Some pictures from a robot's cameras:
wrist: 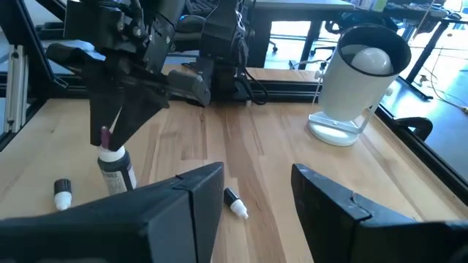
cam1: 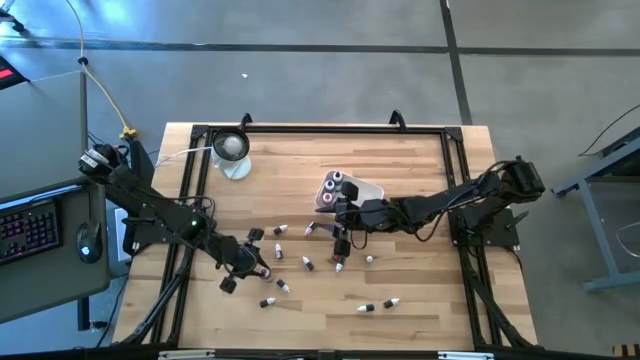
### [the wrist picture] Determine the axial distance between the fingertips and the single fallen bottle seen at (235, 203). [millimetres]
About 168 mm

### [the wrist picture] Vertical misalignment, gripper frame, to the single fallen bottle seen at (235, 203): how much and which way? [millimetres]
146 mm down

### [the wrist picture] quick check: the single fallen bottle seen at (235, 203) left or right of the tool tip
Left

